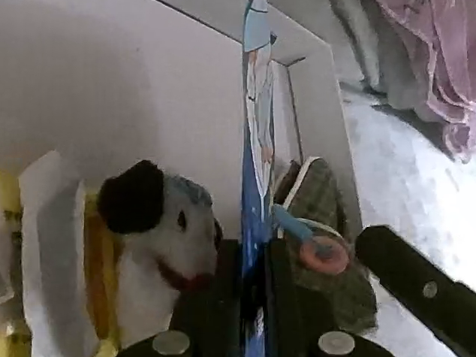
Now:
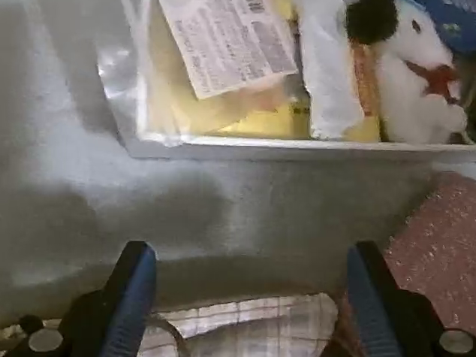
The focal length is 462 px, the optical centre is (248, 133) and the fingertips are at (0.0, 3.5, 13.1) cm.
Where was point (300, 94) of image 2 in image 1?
[18, 321]
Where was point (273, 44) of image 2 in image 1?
out of view
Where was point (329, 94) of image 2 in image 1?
[52, 320]
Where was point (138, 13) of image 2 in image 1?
out of view
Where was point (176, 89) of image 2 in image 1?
out of view
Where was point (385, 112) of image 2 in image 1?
[121, 336]
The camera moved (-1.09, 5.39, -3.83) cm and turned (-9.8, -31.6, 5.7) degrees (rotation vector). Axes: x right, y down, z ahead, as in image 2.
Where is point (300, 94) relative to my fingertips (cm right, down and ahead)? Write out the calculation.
Match in image 1: (18, 321)
Lens distortion: too large to triangulate
Depth by eye ≈ 18.3 cm
Right of the camera = (x − centre x) × depth ÷ focal length = (300 − 248) × 18.3 ÷ 462 = 2.1 cm
Down from the camera = (y − centre y) × depth ÷ focal length = (94 − 133) × 18.3 ÷ 462 = -1.5 cm
From the fingertips = (right, down, depth) − fingertips = (2.1, -1.5, 18.3) − (0.0, 3.5, 13.1) = (2.1, -5.0, 5.2) cm
Between the fingers? no
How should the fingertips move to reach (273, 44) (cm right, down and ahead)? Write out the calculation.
Match in image 1: out of view, so can't triangulate
Depth by eye ≈ 18.2 cm
Right of the camera = (x − centre x) × depth ÷ focal length = (273 − 248) × 18.2 ÷ 462 = 1.0 cm
Down from the camera = (y − centre y) × depth ÷ focal length = (44 − 133) × 18.2 ÷ 462 = -3.5 cm
From the fingertips = (right, down, depth) − fingertips = (1.0, -3.5, 18.2) − (0.0, 3.5, 13.1) = (1.0, -7.0, 5.1) cm
Between the fingers? no
